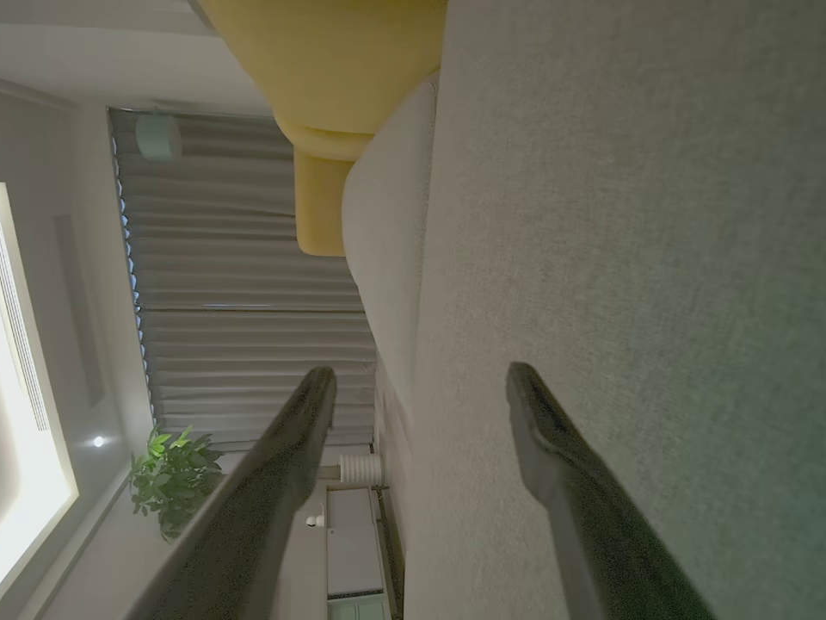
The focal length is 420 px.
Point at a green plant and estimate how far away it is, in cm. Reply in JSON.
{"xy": [175, 477], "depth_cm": 320.3}
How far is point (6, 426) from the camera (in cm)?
269.6
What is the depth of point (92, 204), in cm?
326.3
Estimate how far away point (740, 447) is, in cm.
10.3
